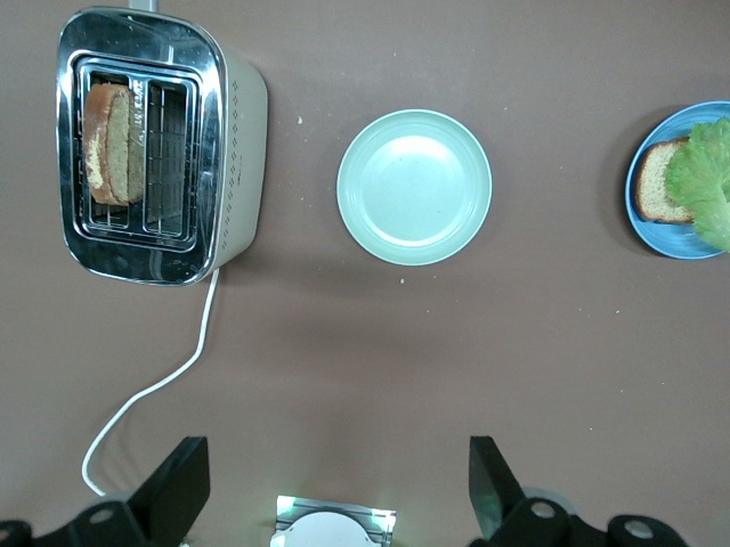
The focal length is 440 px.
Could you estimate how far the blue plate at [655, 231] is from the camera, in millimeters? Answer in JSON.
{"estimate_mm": 590}
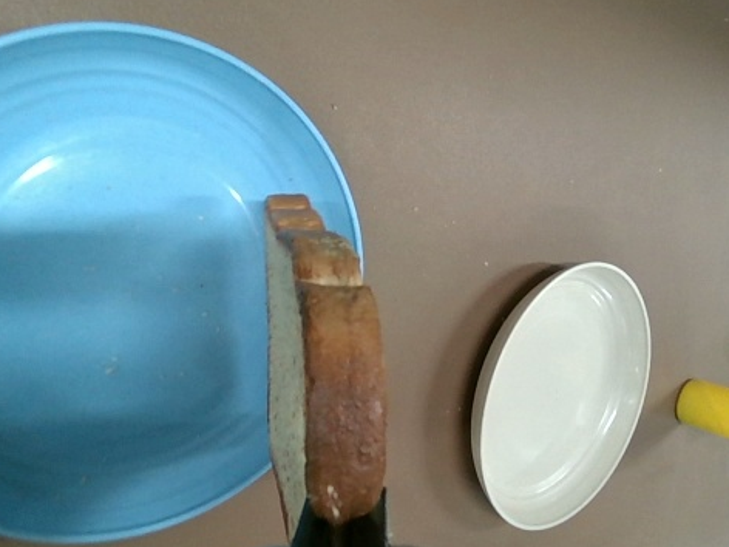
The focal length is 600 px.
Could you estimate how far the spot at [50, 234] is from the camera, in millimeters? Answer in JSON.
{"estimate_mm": 227}
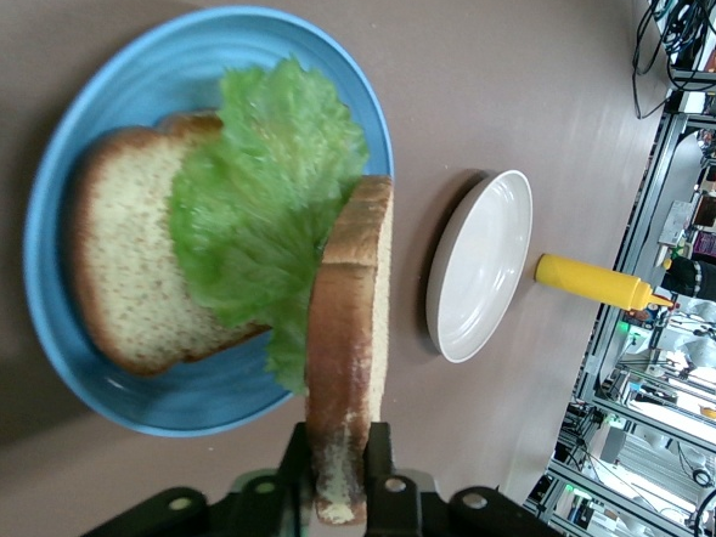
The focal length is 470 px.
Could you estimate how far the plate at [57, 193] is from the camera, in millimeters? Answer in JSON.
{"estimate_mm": 161}
